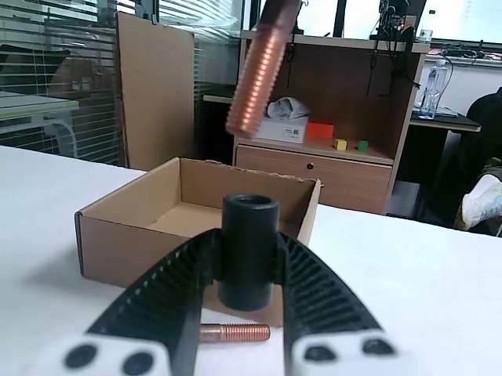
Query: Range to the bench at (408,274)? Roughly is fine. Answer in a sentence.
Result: I'd say 31 centimetres.
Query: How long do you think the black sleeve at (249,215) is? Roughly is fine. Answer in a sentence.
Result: I make the black sleeve at (249,215) about 4 centimetres.
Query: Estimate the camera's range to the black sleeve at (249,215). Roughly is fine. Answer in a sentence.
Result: The camera is 12 centimetres from the black sleeve at (249,215).
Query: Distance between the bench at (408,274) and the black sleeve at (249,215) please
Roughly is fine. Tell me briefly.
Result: Roughly 24 centimetres.
